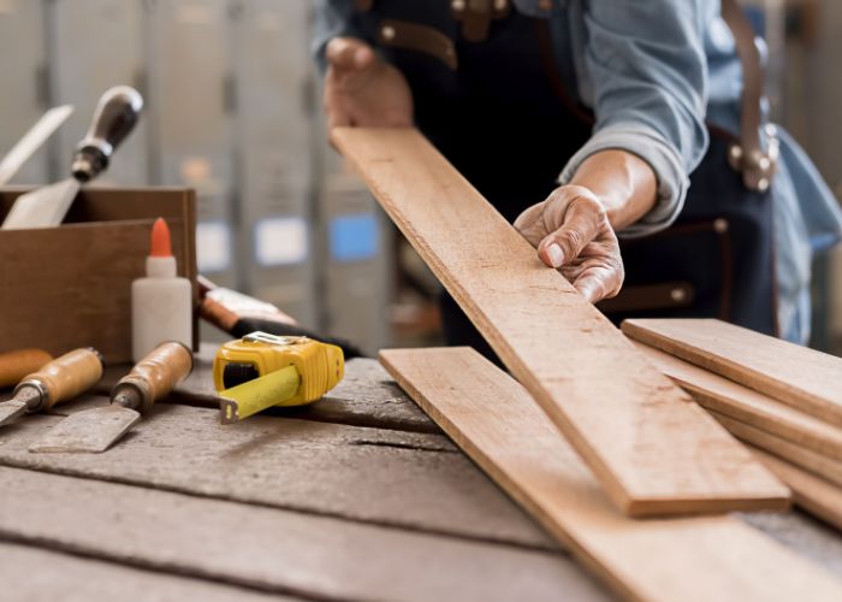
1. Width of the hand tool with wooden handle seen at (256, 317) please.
0.04 m.
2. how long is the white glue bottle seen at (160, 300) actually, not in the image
0.12 m.
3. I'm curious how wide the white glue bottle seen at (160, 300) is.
0.06 m.
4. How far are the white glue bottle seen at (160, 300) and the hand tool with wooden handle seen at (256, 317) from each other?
0.10 m.
